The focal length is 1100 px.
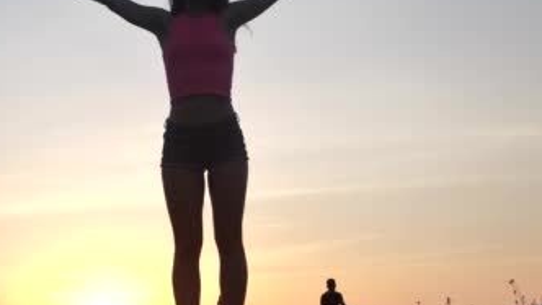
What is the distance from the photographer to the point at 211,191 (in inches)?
331

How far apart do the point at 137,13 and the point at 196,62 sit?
714 mm

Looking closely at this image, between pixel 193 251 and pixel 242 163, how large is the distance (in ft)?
2.55

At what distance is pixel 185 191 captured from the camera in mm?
8335

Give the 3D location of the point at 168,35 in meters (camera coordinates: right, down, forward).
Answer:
(-0.79, -0.92, 8.56)

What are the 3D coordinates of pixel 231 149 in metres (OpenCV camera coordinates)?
(-0.30, -0.03, 8.36)

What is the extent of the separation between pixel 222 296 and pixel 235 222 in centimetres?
58

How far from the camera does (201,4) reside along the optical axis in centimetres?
860

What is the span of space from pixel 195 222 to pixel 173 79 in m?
1.11

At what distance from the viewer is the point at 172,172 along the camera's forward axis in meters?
8.39

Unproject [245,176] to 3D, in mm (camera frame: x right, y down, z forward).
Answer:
(-194, 187, 8445)

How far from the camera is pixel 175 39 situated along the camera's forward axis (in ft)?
27.6

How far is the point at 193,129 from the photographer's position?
832 cm

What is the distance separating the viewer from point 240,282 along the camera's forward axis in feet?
27.7

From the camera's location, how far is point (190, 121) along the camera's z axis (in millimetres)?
8326

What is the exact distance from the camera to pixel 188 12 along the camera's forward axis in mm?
8609
